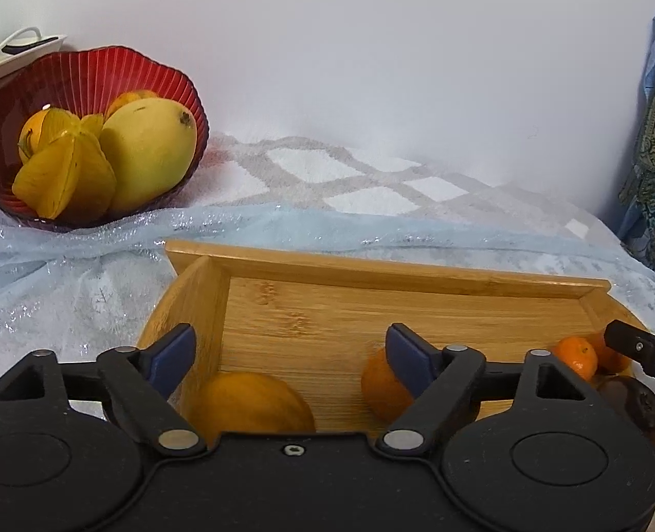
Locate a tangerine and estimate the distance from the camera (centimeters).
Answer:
(576, 357), 20.8 centimeters

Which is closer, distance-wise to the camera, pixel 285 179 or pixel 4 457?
pixel 4 457

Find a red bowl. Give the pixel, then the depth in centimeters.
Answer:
(38, 77), 25.8 centimeters

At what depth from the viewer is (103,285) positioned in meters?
0.220

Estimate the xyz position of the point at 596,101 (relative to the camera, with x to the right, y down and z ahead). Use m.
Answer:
(0.455, -0.256, 0.475)

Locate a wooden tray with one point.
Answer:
(398, 277)

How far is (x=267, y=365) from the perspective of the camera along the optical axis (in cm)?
19.9

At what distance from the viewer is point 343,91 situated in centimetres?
47.2

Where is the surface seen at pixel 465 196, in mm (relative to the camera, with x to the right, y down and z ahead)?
(175, -84, 456)

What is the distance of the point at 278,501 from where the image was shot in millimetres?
49

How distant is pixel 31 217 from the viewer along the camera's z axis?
0.707ft

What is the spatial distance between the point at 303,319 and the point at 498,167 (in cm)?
47.5

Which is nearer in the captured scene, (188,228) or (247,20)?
(188,228)

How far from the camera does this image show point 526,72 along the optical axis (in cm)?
45.4

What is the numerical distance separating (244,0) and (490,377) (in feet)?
1.571

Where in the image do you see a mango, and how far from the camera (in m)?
(149,151), 0.243 m

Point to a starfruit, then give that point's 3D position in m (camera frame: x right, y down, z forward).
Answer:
[64, 177], at (-0.170, -0.055, 0.202)

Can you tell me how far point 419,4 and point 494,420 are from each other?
495 millimetres

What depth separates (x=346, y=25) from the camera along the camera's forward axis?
413 millimetres

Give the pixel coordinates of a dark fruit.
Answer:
[635, 405]

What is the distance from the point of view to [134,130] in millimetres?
237

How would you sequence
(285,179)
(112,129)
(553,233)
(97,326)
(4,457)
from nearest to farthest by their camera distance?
(4,457) → (97,326) → (112,129) → (285,179) → (553,233)

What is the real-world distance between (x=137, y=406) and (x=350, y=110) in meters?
0.491
